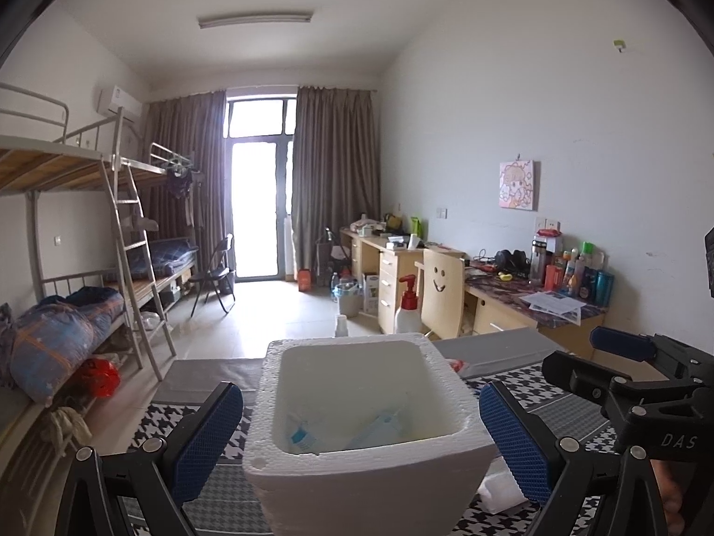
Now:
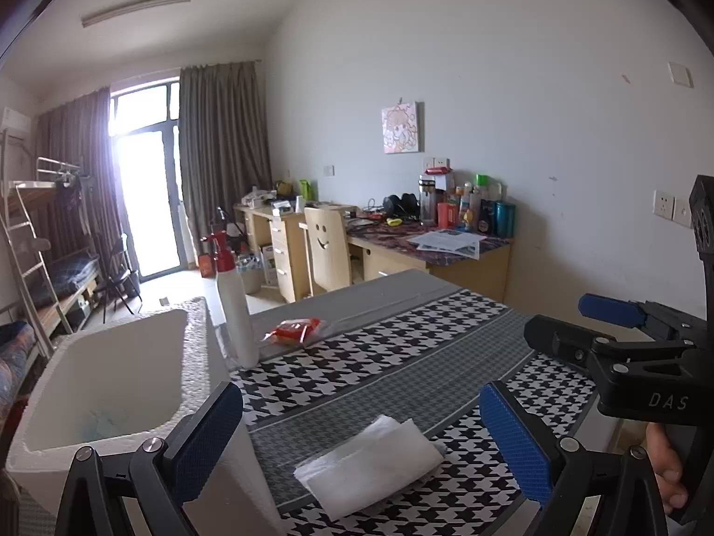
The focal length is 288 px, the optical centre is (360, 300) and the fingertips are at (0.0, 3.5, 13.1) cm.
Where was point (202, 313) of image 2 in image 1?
[434, 349]
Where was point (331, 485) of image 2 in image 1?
[500, 487]
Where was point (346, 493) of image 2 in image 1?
[507, 494]
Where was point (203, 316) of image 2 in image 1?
[435, 351]
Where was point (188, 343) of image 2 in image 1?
[441, 372]
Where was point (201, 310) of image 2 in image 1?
[430, 346]
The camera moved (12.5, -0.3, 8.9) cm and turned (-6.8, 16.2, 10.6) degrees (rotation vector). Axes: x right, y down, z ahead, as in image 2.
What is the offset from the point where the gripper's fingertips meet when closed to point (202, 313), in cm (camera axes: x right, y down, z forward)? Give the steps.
Match in image 1: (434, 349)
Lens distortion: too large to triangulate
Depth by eye: about 20.9 cm
Right of the camera: about -12.8 cm
Down from the camera: about 1.1 cm
Offset = (right, down, depth) - fingertips = (-12.8, 1.1, 20.9) - (0.0, 3.5, 13.1) = (-12.8, -2.4, 7.8) cm
Between the fingers? no
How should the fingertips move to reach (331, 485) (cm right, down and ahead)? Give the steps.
Match in image 1: (500, 487)
Lens distortion: too large to triangulate
Depth by eye: about 17.7 cm
Right of the camera: about -2.1 cm
Down from the camera: about 13.5 cm
Offset = (right, down, depth) - fingertips = (-2.1, 13.5, 17.7) - (0.0, 3.5, 13.1) = (-2.1, 10.0, 4.6) cm
Between the fingers? no
